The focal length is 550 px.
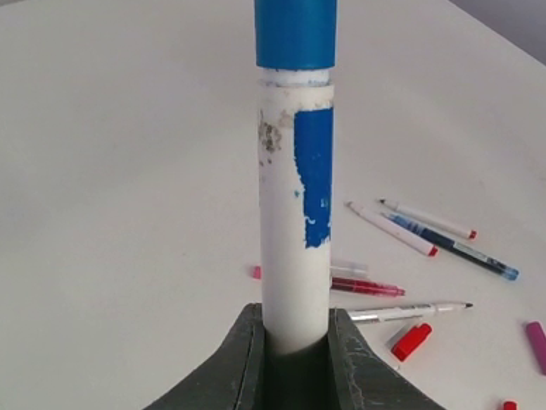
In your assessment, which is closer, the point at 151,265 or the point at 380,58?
the point at 151,265

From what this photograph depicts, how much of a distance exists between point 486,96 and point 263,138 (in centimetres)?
55.6

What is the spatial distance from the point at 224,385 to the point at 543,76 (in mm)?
665

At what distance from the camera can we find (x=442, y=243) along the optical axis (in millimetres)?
450

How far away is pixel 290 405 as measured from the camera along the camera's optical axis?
0.119 meters

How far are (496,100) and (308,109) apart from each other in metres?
0.558

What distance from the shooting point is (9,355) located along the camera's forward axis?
35.0cm

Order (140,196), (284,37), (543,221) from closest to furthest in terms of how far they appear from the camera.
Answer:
(284,37) → (140,196) → (543,221)

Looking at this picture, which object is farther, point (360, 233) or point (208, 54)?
point (208, 54)

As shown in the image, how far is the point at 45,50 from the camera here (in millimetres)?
549

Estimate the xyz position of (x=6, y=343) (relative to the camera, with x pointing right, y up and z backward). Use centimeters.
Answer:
(-17.2, -8.9, -35.4)

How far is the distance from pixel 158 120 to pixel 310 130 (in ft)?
1.393

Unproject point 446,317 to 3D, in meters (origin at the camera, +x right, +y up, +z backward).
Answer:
(0.133, -0.086, -0.407)

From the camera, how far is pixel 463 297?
0.421 metres

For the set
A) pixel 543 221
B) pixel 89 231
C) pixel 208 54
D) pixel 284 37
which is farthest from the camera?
pixel 208 54

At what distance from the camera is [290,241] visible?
0.353ft

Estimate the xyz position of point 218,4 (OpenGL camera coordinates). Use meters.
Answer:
(-0.060, 0.223, -0.641)

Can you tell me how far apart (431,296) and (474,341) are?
4.7 cm

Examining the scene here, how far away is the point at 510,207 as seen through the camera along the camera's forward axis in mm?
492

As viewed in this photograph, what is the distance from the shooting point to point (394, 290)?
414 mm

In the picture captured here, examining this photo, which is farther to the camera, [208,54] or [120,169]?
[208,54]

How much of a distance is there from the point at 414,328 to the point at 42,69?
407 millimetres

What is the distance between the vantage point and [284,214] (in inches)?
4.18
